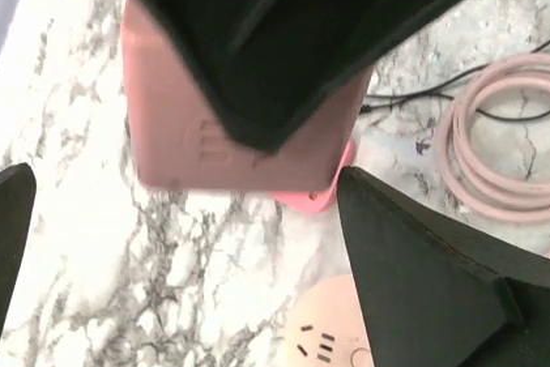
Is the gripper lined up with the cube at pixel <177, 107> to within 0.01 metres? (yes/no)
No
